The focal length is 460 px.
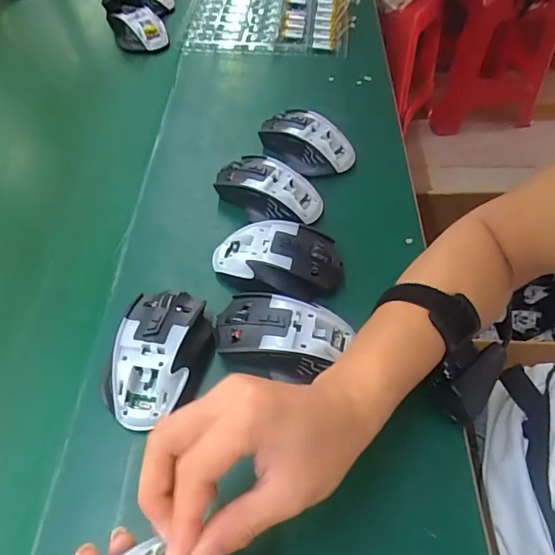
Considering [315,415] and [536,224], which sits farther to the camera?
[536,224]

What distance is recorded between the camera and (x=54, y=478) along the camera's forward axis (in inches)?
13.03

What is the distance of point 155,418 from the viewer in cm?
33.9

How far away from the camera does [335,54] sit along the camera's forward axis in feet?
2.223

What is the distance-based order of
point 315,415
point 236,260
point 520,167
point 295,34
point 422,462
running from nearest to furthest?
point 315,415 → point 422,462 → point 236,260 → point 295,34 → point 520,167

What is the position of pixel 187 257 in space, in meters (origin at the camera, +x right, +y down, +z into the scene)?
(-0.092, -0.020, 0.470)

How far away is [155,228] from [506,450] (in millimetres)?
396

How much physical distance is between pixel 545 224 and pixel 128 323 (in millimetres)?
323

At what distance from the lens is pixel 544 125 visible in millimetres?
1842

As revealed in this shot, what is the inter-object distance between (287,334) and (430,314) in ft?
0.350

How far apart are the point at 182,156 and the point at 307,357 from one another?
31.2 cm

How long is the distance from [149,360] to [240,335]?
0.073 m

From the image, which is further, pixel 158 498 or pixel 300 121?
pixel 300 121

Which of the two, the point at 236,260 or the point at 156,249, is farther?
the point at 156,249

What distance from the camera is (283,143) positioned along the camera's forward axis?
52.3cm

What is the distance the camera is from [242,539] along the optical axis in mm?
225

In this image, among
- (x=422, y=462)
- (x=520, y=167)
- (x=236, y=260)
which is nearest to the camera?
(x=422, y=462)

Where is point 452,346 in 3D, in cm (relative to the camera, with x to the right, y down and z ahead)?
(12.6, 4.9, 33.1)

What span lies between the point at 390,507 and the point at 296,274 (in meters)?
0.191

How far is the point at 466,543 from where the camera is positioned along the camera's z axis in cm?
30.1

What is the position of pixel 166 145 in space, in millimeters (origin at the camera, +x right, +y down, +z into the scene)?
(-134, -158, 553)

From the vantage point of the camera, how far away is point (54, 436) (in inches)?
13.85

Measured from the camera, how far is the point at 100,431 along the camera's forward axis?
1.141 ft
